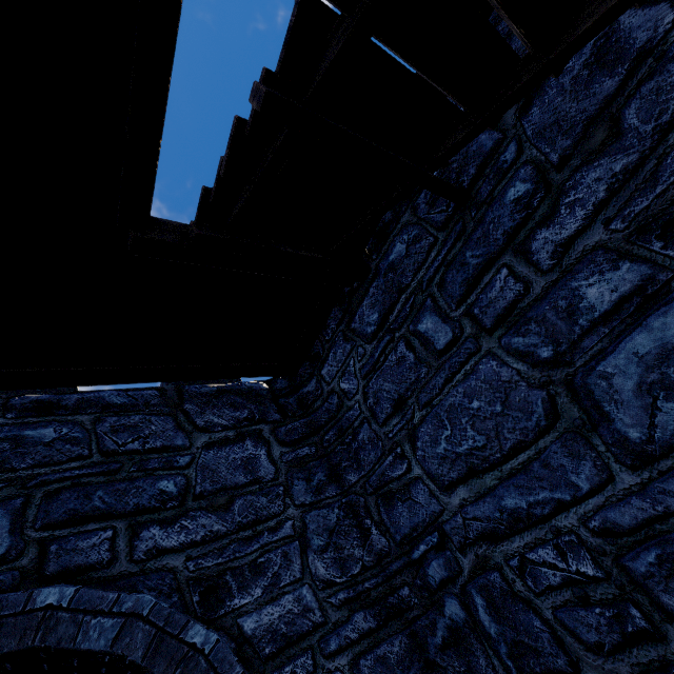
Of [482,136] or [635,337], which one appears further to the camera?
[482,136]

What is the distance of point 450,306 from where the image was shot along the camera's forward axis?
2.73 meters

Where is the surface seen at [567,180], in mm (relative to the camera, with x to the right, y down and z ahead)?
(1432, -973, 2098)

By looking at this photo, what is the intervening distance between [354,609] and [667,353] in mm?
2925

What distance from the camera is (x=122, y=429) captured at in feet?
10.3

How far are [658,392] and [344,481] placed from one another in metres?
2.72

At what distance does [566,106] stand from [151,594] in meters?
4.25

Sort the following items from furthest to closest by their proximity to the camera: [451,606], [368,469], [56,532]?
1. [368,469]
2. [451,606]
3. [56,532]

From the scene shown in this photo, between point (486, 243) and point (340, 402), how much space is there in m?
2.22

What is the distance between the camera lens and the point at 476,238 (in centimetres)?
256

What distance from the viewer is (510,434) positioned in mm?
2330

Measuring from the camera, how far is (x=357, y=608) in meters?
2.87

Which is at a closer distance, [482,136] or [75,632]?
[75,632]

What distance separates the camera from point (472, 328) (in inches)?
101

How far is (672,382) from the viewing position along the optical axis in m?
1.71

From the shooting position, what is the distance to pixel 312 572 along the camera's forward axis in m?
2.92

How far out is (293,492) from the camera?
11.2 feet

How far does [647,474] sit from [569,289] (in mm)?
1081

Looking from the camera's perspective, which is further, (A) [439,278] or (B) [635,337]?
(A) [439,278]

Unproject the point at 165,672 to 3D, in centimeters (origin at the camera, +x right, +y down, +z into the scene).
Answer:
(-104, 204, 205)

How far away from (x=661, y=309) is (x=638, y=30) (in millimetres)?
1540

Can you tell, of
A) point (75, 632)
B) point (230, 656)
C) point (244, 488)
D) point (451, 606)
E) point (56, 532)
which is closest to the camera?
point (75, 632)

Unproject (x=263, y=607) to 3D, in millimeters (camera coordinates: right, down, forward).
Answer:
(-562, 2074, 2588)
